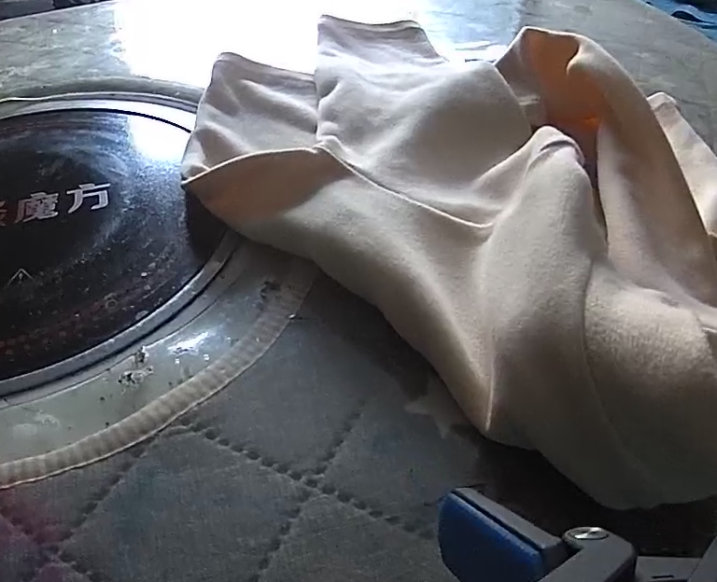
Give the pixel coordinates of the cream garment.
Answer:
[483,227]

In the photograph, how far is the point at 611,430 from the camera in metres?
0.168

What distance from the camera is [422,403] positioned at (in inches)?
8.55

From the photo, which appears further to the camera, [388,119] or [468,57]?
[468,57]

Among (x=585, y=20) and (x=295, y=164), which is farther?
(x=585, y=20)

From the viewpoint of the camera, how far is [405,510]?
0.609 feet

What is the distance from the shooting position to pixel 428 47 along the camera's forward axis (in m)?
0.443

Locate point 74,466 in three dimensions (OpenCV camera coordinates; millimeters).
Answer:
(-84, 53, 189)

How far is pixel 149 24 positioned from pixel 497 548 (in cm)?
50.5

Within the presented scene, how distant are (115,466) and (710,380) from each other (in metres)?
0.164

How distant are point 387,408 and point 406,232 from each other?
0.238ft

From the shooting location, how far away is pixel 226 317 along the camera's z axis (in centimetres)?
24.3

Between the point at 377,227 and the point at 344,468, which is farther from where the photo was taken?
the point at 377,227

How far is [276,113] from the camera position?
1.179ft

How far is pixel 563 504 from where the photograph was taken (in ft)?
0.624

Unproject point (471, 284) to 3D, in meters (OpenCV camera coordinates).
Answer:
(0.041, -0.003, 0.245)

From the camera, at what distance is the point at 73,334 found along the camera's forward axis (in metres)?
0.238

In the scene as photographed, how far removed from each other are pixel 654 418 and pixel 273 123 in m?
0.256
